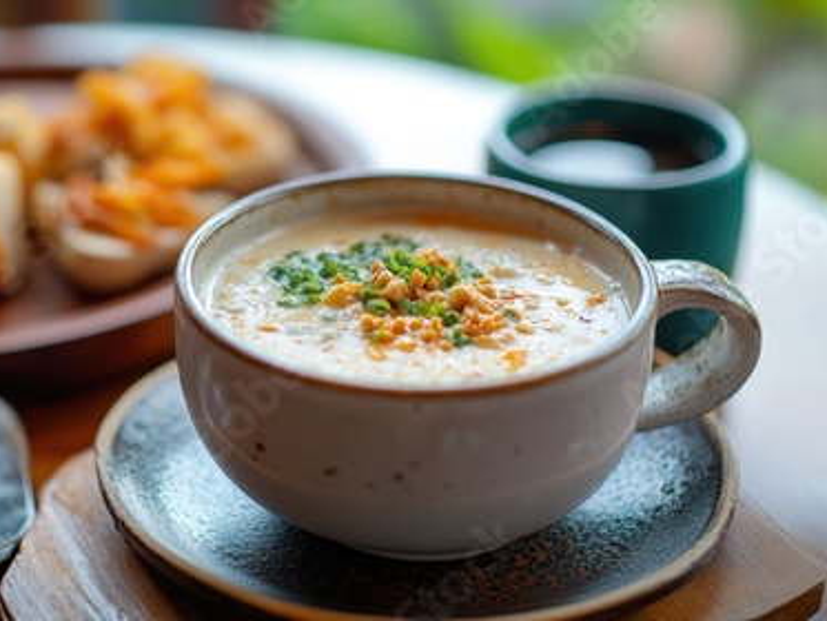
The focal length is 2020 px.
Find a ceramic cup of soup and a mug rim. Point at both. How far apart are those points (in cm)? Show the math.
Ceramic cup of soup: at (433, 355), depth ≈ 48.4 cm
Mug rim: at (400, 389), depth ≈ 45.6 cm
Gap in the image plane ≈ 1.1 cm
Depth gap = 48.4 − 45.6 = 2.8 cm
Total distance = √(gap in the image plane² + depth gap²) = √(1.1² + 2.8²) = 3.0 cm
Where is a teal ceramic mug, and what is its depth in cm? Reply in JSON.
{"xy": [637, 171], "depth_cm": 65.0}
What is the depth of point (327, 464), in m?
0.469
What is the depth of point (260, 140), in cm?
76.5
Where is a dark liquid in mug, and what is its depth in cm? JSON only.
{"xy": [615, 154], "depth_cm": 66.4}
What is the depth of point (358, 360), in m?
0.482
